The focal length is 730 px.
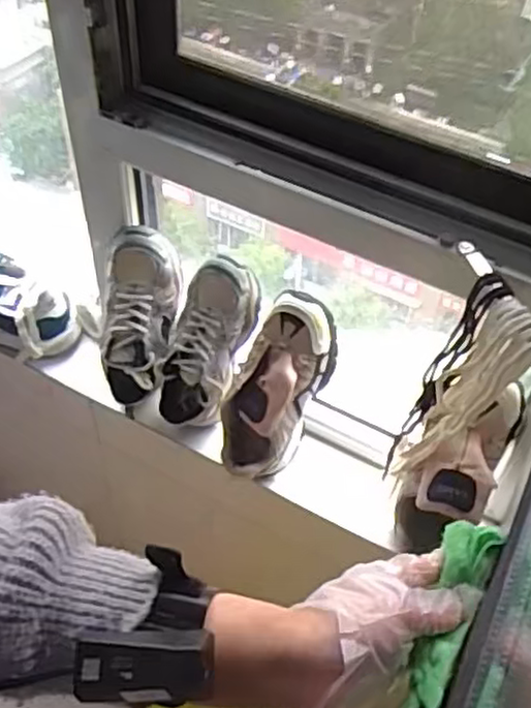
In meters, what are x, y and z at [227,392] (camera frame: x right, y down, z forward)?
(-0.048, 0.050, 0.937)

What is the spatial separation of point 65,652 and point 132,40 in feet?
2.268

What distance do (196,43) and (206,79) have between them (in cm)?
3.8

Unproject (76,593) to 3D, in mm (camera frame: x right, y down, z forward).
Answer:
(-104, 133, 400)

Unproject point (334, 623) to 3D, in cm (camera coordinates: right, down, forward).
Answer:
(3.8, 14.7, 39.1)

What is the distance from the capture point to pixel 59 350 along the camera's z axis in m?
1.134

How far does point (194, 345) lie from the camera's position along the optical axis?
945 millimetres

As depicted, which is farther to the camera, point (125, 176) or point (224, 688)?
point (125, 176)

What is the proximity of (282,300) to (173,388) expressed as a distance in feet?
0.666

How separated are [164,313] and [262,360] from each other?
16.4 centimetres

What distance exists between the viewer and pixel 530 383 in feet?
2.774

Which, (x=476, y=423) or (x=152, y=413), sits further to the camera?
(x=152, y=413)

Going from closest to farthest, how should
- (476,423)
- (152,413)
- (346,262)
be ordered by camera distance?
(476,423) → (152,413) → (346,262)

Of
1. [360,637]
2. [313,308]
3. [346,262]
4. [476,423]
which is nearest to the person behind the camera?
[360,637]

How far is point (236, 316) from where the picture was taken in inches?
36.80

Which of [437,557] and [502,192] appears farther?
[502,192]

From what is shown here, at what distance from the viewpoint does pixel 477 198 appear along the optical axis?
0.751 m

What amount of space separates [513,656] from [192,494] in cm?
78.8

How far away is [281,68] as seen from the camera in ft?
2.600

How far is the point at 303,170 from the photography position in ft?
2.634

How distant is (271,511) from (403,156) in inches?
23.20

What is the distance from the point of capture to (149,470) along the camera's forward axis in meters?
1.146

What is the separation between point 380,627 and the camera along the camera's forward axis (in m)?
0.392
